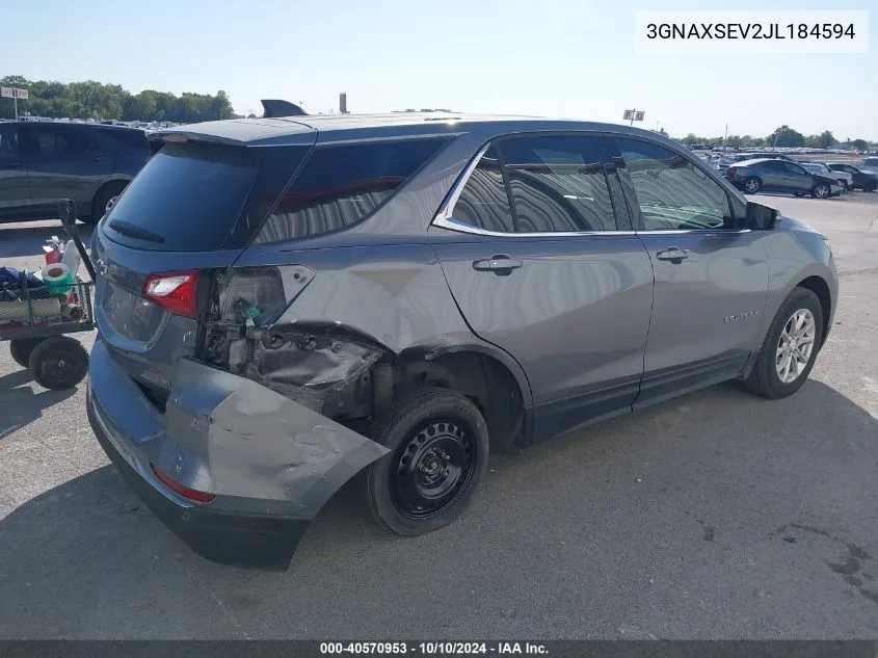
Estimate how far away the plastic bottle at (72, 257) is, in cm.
518.0
